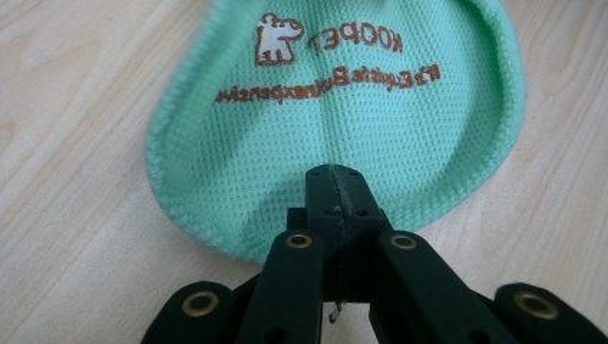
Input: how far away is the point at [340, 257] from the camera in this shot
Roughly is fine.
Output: 8 centimeters
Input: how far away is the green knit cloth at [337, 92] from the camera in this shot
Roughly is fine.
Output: 12 centimeters
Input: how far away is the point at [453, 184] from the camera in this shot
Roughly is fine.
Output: 12 centimeters
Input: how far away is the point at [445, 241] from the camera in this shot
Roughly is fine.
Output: 12 centimeters
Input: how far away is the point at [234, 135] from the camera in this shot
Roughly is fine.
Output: 10 centimeters
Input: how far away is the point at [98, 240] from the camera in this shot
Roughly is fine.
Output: 10 centimeters
